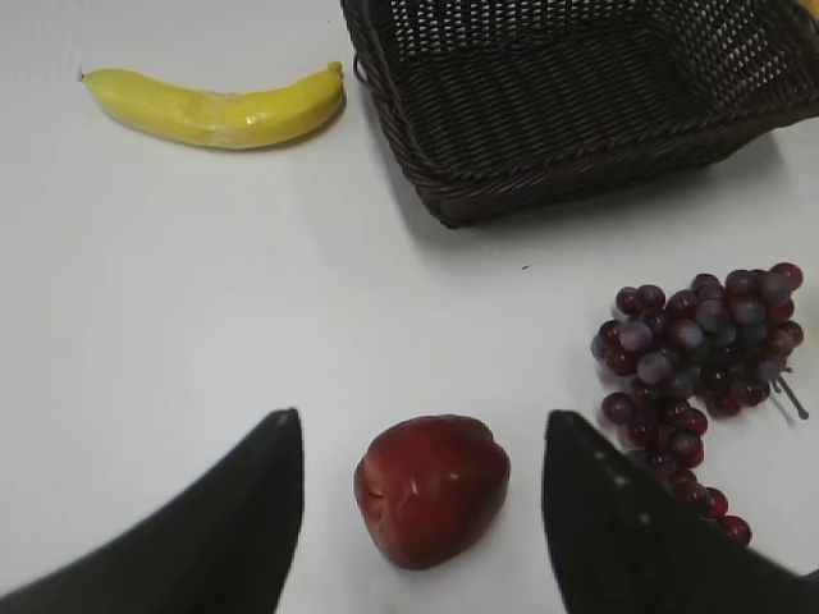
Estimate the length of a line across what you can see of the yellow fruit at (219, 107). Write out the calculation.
True size ≈ 16.7 cm
Opposite edges: (105, 111), (341, 104)
Apparent size = √((341 − 105)² + (111 − 104)²) = 236 px
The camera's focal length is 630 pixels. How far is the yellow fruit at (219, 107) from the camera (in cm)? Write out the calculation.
Distance from the camera = focal length × true size / apparent size = 630 × 16.7 / 236 = 44.6 cm
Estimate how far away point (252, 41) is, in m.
0.497
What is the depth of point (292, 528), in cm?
11.0
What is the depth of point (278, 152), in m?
0.464
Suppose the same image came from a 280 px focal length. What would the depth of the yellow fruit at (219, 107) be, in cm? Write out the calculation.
Distance from the camera = focal length × true size / apparent size = 280 × 16.7 / 236 = 19.8 cm
